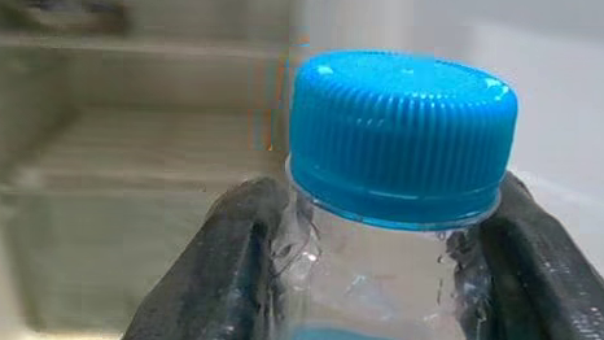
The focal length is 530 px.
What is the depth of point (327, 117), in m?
0.067
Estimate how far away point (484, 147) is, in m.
0.065
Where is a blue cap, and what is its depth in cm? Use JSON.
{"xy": [401, 138], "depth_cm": 6.3}
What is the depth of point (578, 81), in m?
0.310
